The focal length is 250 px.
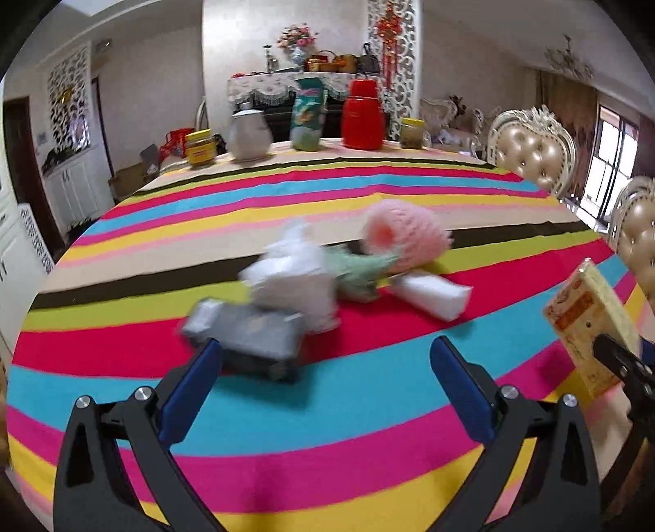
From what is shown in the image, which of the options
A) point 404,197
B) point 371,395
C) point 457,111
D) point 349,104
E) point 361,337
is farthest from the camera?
point 457,111

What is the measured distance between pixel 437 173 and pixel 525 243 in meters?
0.316

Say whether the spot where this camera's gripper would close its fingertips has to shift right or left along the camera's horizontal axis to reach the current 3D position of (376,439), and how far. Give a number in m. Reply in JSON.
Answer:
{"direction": "right", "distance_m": 0.032}

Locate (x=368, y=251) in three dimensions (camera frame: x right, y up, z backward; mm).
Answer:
(44, 19, -269)

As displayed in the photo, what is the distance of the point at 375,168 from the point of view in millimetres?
565

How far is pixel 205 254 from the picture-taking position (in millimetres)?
297

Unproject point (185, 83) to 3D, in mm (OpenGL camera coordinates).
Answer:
(-1860, 2441, -2239)

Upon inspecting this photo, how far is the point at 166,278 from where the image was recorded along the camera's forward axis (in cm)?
25.9

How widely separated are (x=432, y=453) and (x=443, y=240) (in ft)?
0.642

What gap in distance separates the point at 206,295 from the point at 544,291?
408 millimetres

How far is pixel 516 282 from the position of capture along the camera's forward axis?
0.827 ft

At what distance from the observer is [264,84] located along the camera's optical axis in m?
1.815

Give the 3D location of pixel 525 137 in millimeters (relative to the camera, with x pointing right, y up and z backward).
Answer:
(999, 667, -847)

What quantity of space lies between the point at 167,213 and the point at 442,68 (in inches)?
153.46

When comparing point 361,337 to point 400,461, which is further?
point 361,337

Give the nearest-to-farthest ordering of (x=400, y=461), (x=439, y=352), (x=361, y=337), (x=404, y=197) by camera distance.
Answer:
(x=439, y=352) → (x=400, y=461) → (x=361, y=337) → (x=404, y=197)

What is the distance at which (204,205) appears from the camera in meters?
0.417

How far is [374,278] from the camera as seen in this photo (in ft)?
0.727

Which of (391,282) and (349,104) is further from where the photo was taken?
(349,104)

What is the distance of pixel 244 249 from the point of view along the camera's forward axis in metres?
0.303

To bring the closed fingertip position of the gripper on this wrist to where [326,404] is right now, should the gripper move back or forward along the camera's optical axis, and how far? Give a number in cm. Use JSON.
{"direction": "forward", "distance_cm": 2.6}

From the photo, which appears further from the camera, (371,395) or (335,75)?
(335,75)

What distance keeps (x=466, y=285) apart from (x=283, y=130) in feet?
7.752

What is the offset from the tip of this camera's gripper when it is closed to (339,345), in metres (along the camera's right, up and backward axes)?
(0.010, -0.027, -0.067)

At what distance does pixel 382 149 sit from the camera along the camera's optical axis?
0.734m

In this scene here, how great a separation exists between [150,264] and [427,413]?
1.167ft

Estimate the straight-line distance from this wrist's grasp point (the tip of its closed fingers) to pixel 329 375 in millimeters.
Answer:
63
